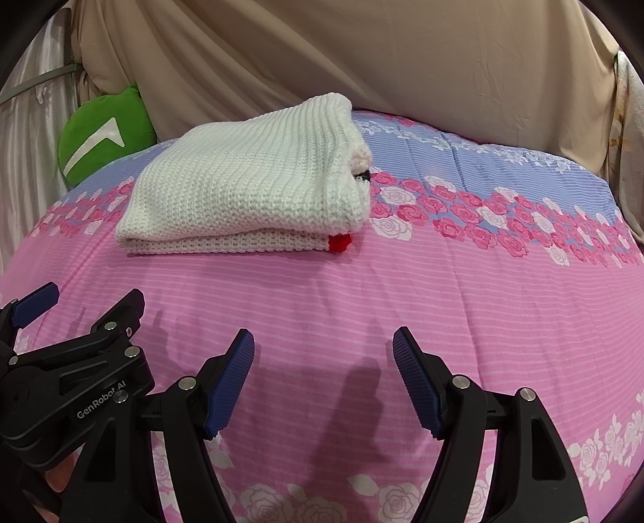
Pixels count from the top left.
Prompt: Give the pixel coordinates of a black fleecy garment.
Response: Not in this picture.

Prompt: Guess how far the bed cover at (483, 281) is from the lens. [millimeters] Just the number.
Response: 158

